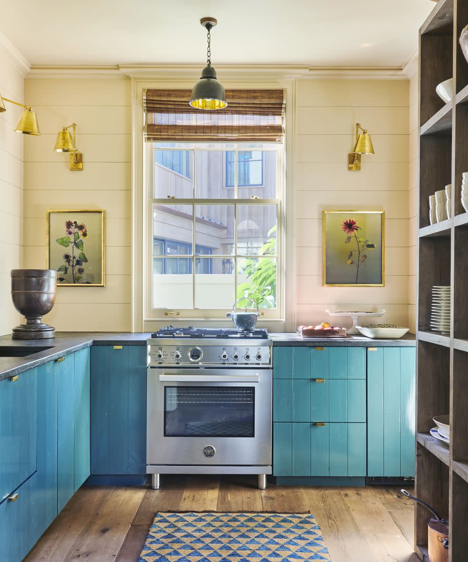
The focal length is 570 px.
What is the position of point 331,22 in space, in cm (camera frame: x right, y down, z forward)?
(60, -159, 347)

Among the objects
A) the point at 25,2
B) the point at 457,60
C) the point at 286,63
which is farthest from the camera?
the point at 286,63

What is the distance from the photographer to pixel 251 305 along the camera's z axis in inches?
168

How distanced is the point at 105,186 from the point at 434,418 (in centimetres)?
284

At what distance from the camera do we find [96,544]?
2843 mm

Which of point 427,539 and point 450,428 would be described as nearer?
point 450,428

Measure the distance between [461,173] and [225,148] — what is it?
238 cm

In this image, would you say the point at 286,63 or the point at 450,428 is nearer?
the point at 450,428

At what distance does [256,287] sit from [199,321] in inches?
19.4

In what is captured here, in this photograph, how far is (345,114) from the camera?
4.23 m

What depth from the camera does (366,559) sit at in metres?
2.68

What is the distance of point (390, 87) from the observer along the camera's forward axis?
4228 mm

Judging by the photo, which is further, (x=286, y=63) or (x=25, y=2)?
(x=286, y=63)

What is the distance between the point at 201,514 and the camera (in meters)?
3.20

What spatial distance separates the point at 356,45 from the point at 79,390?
2.86 meters

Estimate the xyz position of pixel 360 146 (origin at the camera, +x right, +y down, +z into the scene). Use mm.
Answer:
(896, -950, 4016)

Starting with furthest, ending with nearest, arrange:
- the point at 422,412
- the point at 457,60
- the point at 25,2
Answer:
1. the point at 25,2
2. the point at 422,412
3. the point at 457,60

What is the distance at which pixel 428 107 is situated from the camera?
2.62 meters

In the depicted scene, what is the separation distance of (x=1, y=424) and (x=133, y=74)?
9.44 feet

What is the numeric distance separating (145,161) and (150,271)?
32.4 inches

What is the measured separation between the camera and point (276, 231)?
4.29 meters

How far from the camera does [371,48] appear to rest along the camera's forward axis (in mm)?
3878

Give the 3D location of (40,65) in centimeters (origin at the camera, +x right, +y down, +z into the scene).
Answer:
(-143, -159, 421)
